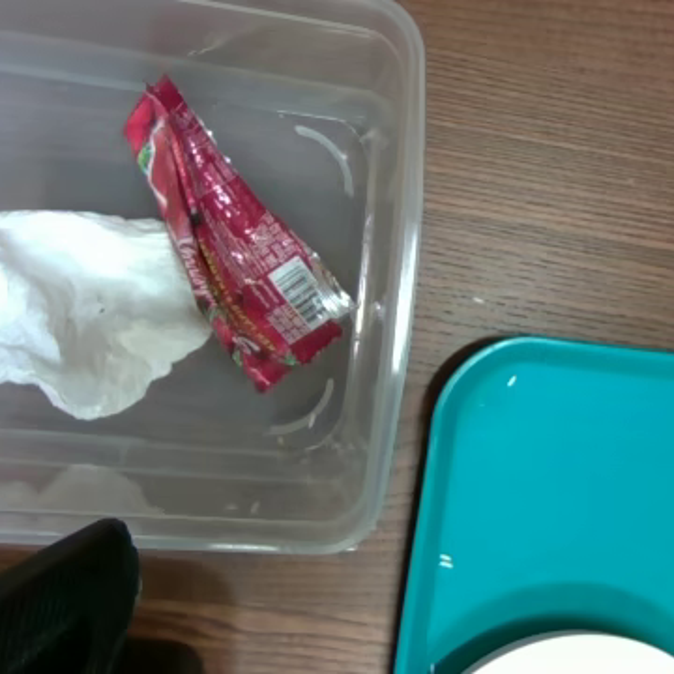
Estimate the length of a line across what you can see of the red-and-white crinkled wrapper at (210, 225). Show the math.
True span ≈ 13.2 cm
Opposite edges: (128, 122), (314, 355)
Span in pixels = √((314 − 128)² + (355 − 122)²) = 298 px
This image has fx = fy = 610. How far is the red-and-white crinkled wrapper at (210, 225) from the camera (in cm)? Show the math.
Depth = focal length × true span / span in pixels = 610 × 13.2 / 298 = 27.0 cm
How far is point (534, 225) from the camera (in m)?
0.312
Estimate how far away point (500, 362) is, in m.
0.306
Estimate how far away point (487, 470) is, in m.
0.312
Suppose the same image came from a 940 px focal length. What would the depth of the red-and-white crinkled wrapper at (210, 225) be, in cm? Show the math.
Depth = focal length × true span / span in pixels = 940 × 13.2 / 298 = 41.6 cm
